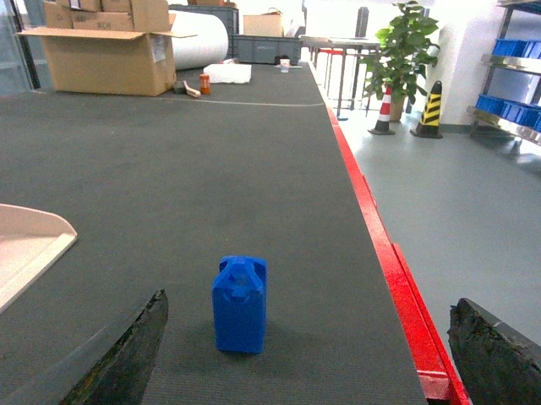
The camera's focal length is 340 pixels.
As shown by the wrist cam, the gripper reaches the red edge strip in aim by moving down.
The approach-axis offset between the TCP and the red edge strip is 22.4 centimetres.
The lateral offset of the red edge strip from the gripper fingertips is 14.6 centimetres to the right.
